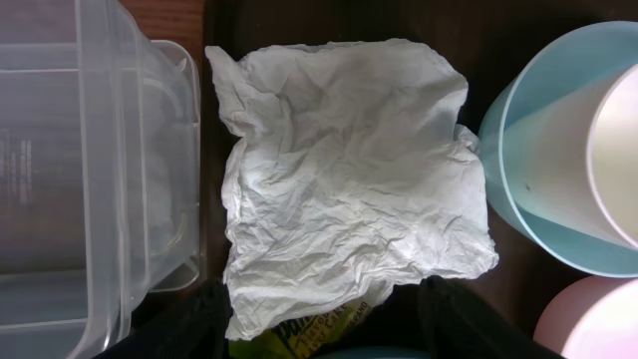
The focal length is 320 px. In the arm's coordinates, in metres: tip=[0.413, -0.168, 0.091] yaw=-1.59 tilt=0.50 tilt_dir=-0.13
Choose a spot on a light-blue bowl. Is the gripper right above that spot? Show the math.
Light-blue bowl: at (594, 51)
Where the gripper would land: (310, 249)
Offset right in the picture ≈ 0.142 m
Offset up in the picture ≈ 0.103 m
Picture right, in the arm's axes = (cos(yaw), sin(yaw)) = (cos(-1.59), sin(-1.59)) = (-0.019, -1.000)
Picture up, in the arm's axes = (-sin(yaw), cos(yaw)) = (1.000, -0.019)
Move = offset right × picture right + offset up × picture up = 0.142 × (-0.019, -1.000) + 0.103 × (1.000, -0.019) = (0.100, -0.144) m
Goal = tip + move = (0.413, -0.168) + (0.100, -0.144) = (0.513, -0.312) m
Length of the move = √(0.100² + (-0.144)²) = 0.175 m
Lined up (within 0.02 m)? 0.175 ≥ 0.02, so no
